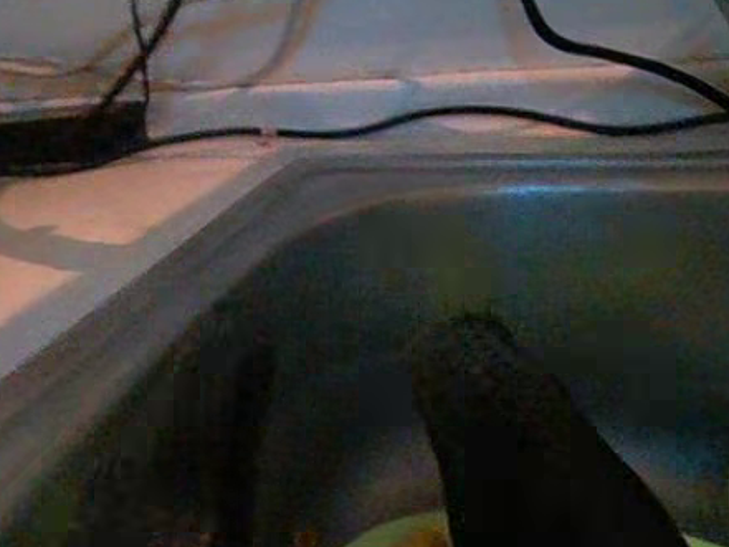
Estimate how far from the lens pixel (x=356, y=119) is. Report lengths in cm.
approx. 43.8 centimeters
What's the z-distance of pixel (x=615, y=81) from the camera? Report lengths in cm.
approx. 39.1 centimeters
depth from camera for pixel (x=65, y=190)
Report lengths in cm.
approx. 39.1 centimeters
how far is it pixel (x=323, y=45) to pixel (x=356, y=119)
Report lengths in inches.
approx. 2.1 inches
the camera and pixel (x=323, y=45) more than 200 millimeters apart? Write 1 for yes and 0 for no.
1
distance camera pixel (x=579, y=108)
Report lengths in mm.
approx. 399 millimeters
